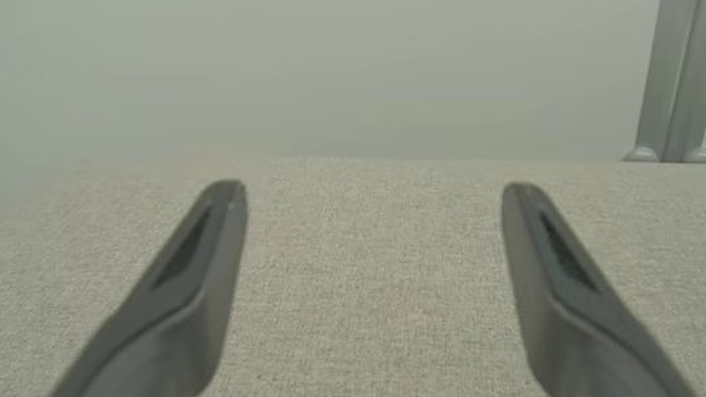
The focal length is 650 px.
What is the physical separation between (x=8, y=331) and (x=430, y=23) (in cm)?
52.6

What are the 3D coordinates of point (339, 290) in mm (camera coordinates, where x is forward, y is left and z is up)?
(327, 7, -45)

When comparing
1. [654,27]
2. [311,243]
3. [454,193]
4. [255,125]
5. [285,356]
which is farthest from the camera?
[255,125]

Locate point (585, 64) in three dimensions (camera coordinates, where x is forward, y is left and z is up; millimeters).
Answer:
(706, -255, 148)

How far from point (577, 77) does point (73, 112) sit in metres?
0.611

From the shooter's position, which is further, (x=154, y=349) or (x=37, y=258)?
(x=37, y=258)

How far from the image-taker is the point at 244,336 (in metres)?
0.303

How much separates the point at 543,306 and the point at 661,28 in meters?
0.687

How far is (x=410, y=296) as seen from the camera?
32.0 centimetres

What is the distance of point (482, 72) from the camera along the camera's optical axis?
2.379ft

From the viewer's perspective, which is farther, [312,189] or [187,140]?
[187,140]

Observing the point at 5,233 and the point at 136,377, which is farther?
the point at 5,233

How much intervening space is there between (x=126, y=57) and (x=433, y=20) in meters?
0.364

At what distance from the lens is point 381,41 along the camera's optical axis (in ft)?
2.365

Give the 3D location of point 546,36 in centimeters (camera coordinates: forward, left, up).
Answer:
(69.6, -20.9, 17.6)

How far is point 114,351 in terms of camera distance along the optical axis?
0.075 metres

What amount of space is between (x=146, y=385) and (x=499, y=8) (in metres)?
0.678

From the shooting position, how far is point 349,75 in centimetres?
74.6

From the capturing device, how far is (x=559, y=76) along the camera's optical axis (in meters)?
0.718

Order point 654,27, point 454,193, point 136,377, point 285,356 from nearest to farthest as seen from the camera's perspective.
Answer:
point 136,377 < point 285,356 < point 454,193 < point 654,27

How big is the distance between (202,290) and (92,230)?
348 millimetres

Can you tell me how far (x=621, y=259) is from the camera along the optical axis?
13.28 inches

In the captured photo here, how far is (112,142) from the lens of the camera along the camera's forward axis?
32.73 inches
